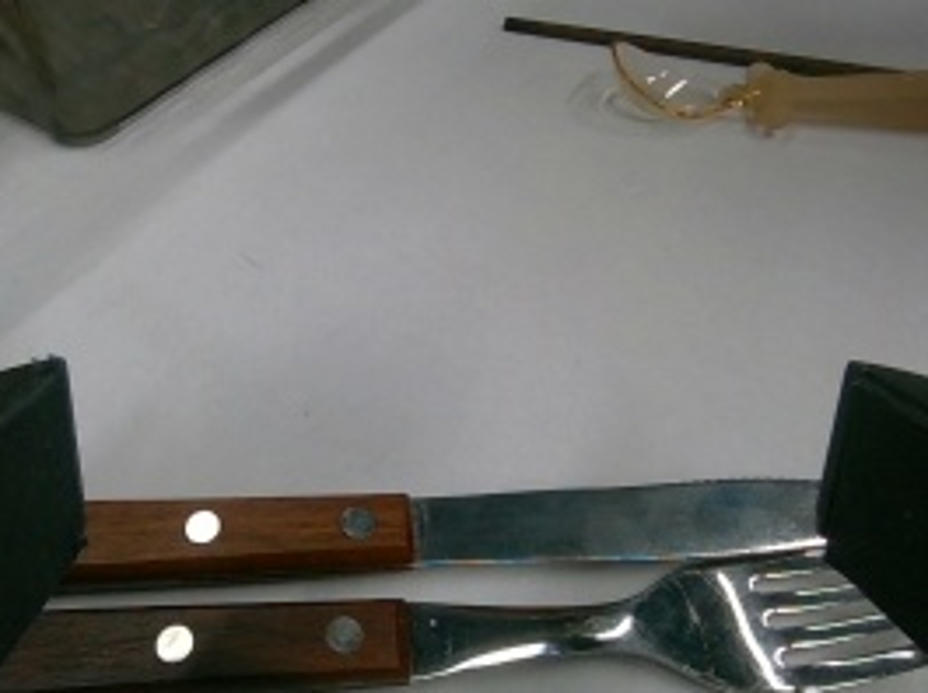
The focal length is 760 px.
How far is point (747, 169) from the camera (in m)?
0.223
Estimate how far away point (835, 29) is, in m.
0.281
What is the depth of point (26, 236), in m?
0.189
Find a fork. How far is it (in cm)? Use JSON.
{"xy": [481, 638], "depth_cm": 12.7}
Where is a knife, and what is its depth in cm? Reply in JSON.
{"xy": [428, 530], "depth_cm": 13.9}
